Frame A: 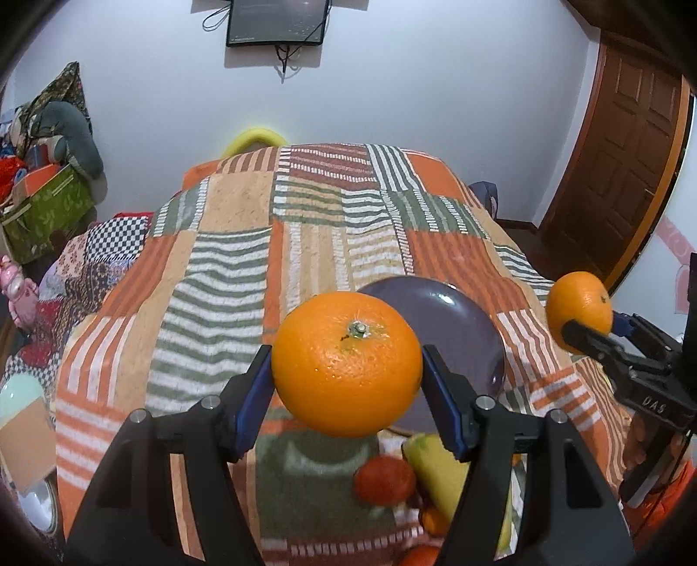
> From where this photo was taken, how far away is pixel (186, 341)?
0.238 metres
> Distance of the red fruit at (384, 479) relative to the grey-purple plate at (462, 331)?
0.196 metres
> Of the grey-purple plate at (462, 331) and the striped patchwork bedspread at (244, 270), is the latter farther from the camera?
yep
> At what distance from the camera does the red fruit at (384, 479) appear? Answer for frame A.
0.151 metres
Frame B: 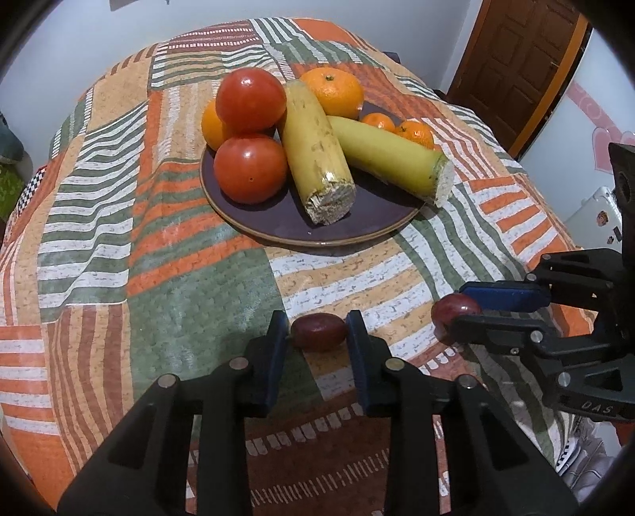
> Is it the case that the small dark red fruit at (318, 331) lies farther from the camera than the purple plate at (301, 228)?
nope
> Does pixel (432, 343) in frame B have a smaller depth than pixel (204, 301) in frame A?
yep
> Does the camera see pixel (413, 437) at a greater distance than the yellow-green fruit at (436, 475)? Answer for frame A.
yep
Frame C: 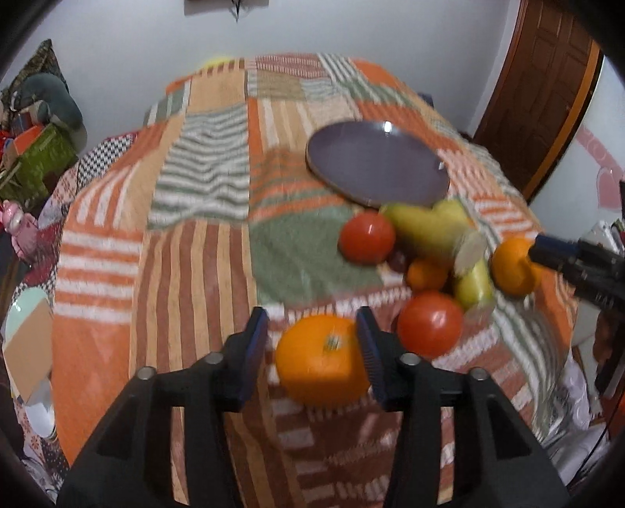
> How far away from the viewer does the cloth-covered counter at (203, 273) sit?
0.179 metres
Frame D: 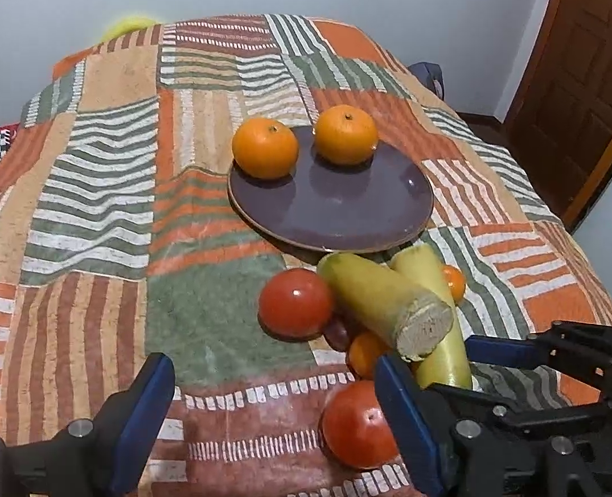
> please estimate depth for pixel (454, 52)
1.536 metres
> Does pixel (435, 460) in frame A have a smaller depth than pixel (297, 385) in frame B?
nope
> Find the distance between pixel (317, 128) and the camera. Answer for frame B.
0.139 metres
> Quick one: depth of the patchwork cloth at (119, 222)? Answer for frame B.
0.155 metres
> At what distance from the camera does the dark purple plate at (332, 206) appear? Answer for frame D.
0.314 metres
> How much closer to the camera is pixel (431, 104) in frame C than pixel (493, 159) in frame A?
0.196 metres
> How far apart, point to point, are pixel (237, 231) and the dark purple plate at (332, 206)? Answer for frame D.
0.090 metres
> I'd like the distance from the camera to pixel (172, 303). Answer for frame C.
0.167 metres
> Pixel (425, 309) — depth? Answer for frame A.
0.307 metres
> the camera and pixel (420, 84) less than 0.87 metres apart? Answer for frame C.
nope
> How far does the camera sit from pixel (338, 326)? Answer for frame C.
0.135 metres
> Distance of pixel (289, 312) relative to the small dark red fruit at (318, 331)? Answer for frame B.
0.025 metres
